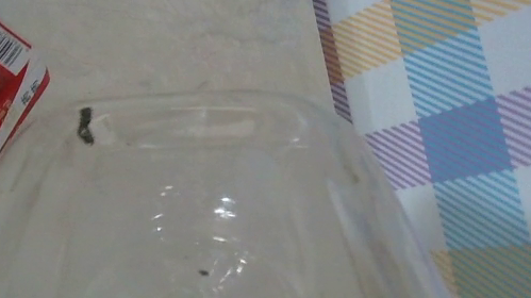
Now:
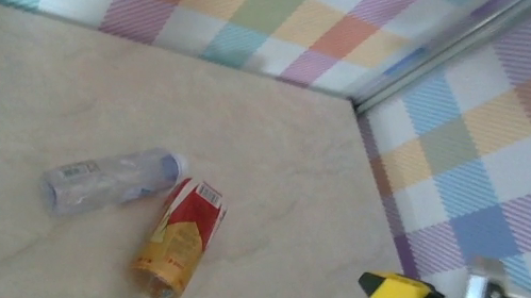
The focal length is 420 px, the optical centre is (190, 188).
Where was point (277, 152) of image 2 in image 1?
out of view
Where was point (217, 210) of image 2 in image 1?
[16, 78]
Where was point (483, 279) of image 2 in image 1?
out of view
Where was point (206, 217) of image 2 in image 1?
out of view
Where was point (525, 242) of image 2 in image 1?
[522, 151]
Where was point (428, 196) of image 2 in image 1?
[393, 85]
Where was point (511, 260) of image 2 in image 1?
[497, 176]
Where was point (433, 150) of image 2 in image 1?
[409, 17]
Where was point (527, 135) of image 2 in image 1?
out of view
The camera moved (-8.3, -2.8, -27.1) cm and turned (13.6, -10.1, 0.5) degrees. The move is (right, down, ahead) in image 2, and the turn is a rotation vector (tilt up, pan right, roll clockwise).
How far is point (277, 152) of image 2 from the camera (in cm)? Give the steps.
Same point in image 1: out of view, so can't triangulate
Estimated depth: about 70.3 cm
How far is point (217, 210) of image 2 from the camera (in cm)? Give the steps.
Same point in image 1: (16, 78)
Lens distortion: small
With the camera's turn undone = (16, 78) rotated by (-13.6, 10.1, -0.5) degrees = (101, 184)
Disparity in x = 101 - 217 = -116 px
Pixels from centre = 101 - 190 = -89 px
Depth = (focal length * move right - pixels from centre * move ahead) / disparity = (420 * (-8.3) - (-89) * (-27.1)) / (-116) = (-3486 - 2411.9) / (-116) = -5897.9 / (-116) = 50.8 cm
